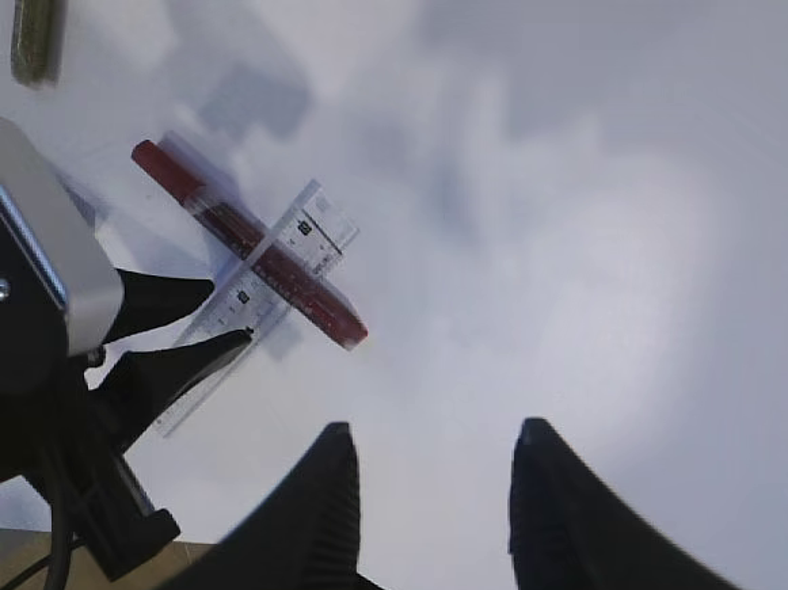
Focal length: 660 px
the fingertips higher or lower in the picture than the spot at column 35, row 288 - lower
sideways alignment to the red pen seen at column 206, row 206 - 9 cm left
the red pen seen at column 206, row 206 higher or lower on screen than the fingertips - higher
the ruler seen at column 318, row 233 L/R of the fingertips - left
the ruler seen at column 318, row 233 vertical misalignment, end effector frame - 2 cm down
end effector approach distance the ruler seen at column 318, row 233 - 18 cm
